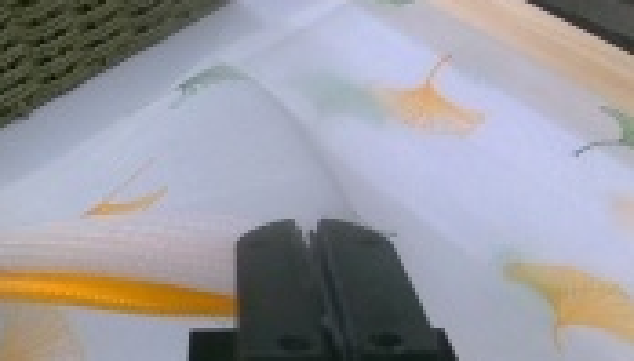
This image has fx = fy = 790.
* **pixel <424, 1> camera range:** 46.4 cm
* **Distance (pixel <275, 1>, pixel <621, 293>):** 23.6 cm
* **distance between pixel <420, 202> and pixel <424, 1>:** 16.6 cm
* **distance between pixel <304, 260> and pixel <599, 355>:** 22.3 cm
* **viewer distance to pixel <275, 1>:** 44.1 cm
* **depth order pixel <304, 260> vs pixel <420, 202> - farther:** pixel <420, 202>
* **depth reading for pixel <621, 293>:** 31.4 cm
